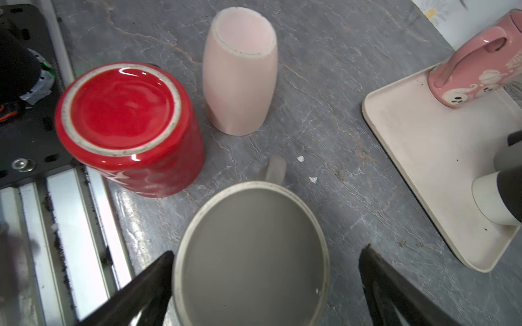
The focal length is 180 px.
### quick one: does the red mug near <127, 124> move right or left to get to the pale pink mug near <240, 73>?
right

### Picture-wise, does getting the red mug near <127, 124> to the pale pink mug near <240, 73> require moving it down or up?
up

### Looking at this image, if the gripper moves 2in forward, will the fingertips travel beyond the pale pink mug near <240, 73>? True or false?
false

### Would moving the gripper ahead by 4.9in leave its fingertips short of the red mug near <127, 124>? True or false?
false

